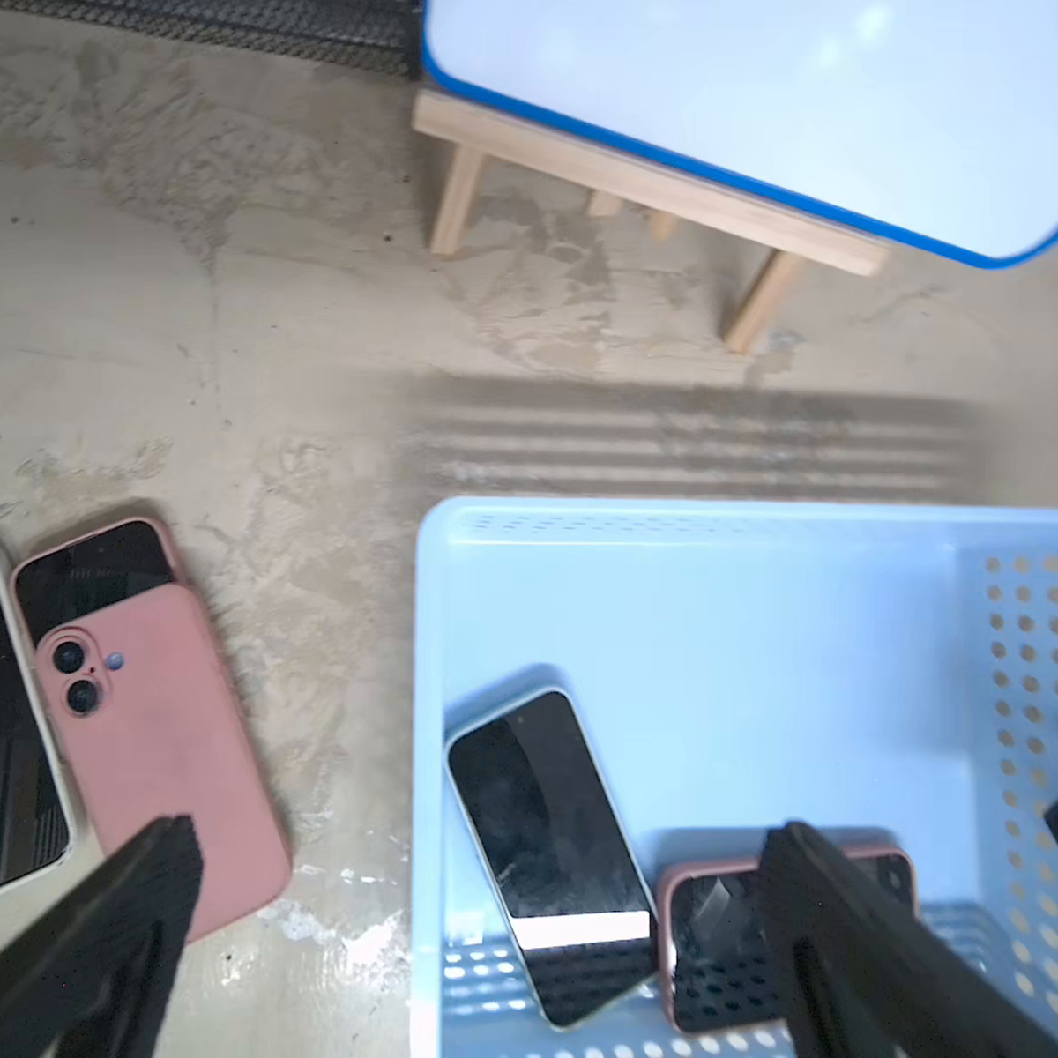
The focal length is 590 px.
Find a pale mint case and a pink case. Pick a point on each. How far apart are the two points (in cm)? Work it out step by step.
Pale mint case: at (543, 824), depth ≈ 29.6 cm
Pink case: at (709, 917), depth ≈ 30.2 cm
Difference across the image ≈ 9.8 cm
Depth difference = 30.2 − 29.6 = 0.6 cm
Total distance = √(difference across the image² + depth difference²) = √(9.8² + 0.6²) = 9.8 cm
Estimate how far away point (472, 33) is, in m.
0.232
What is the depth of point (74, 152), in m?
0.304
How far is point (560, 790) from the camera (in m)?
0.299
